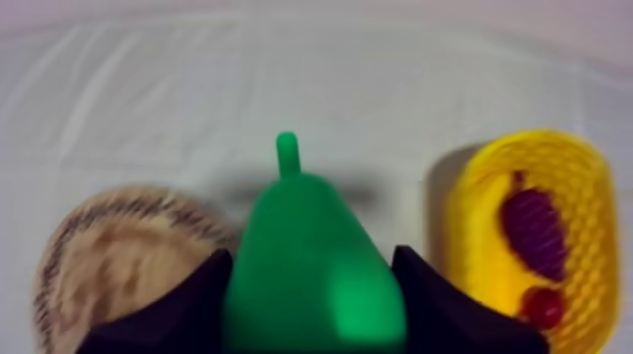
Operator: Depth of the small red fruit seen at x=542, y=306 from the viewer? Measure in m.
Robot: Around 0.320 m
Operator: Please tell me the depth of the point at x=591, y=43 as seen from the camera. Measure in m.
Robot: Around 0.411 m
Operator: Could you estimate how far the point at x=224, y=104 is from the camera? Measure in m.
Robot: Around 0.389 m
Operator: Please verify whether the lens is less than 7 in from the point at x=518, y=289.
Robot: No
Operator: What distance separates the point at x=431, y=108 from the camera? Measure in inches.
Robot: Around 15.7 in
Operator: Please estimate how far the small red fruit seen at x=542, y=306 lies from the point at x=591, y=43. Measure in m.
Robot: Around 0.383 m
